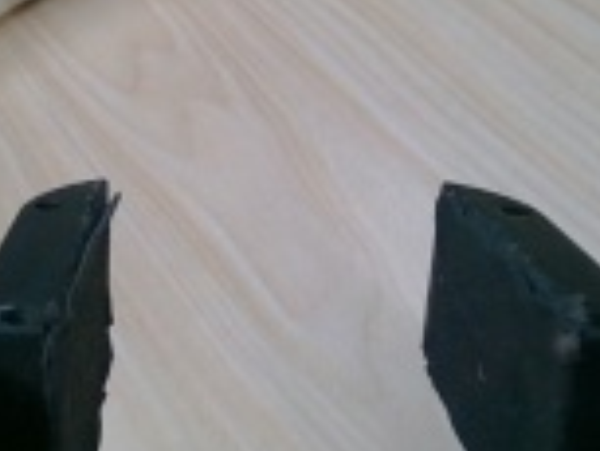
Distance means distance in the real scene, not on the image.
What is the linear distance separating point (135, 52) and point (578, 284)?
0.837 feet

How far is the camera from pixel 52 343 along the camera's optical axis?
7.0 centimetres

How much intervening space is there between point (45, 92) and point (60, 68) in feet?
0.041

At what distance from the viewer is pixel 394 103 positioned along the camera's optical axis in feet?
0.897

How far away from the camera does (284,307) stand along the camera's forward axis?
0.781 ft

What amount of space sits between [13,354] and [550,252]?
0.169 feet

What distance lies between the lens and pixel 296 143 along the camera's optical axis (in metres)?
0.271

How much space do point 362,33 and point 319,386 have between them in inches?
5.11

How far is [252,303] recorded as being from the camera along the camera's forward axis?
240 mm

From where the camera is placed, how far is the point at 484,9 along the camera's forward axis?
291 millimetres

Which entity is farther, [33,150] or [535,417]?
[33,150]

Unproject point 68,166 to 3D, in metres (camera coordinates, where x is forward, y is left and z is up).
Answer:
(0.283, 0.079, 0.020)

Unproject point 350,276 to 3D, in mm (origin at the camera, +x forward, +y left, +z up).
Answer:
(240, -13, -14)

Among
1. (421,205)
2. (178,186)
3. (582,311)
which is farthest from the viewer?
(178,186)

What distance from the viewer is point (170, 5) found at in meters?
0.323

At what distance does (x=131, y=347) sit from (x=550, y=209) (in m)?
0.121

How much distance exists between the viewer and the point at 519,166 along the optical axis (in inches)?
9.92

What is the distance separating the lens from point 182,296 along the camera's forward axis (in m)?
0.246

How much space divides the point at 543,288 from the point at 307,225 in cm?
17.3

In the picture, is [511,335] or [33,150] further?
[33,150]

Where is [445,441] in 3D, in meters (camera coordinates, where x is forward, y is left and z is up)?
(0.211, -0.033, -0.051)

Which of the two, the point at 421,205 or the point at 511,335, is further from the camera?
the point at 421,205

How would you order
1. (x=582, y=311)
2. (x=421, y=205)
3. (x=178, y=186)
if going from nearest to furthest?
(x=582, y=311)
(x=421, y=205)
(x=178, y=186)
